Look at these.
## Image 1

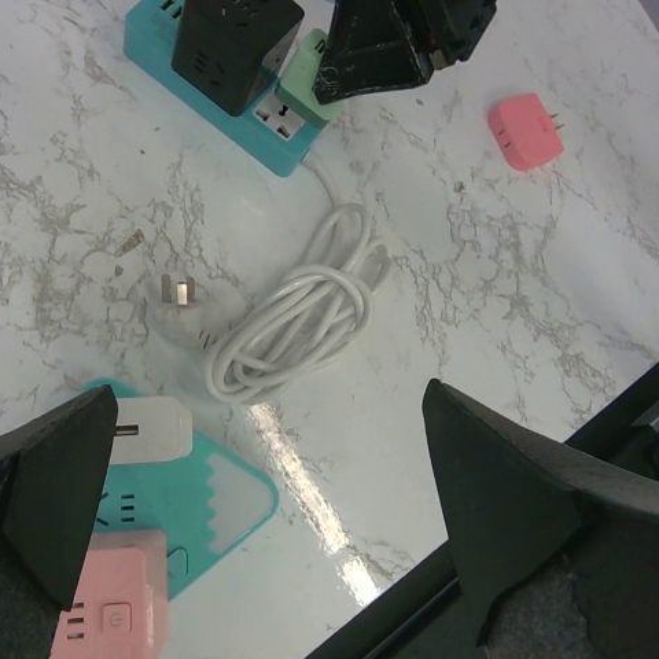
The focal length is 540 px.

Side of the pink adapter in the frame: right.
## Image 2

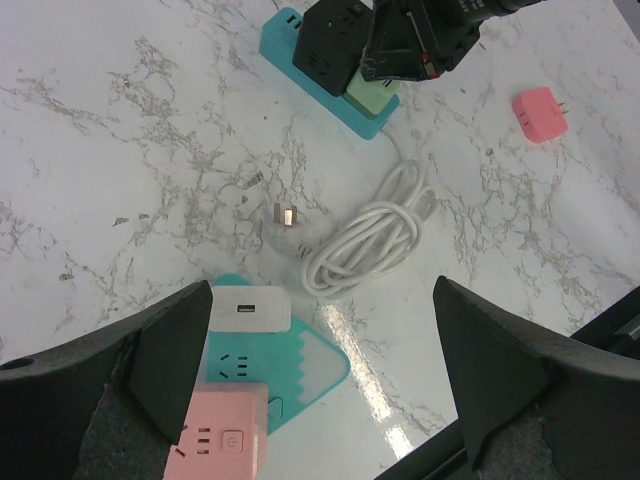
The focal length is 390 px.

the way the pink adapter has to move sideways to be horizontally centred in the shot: right.
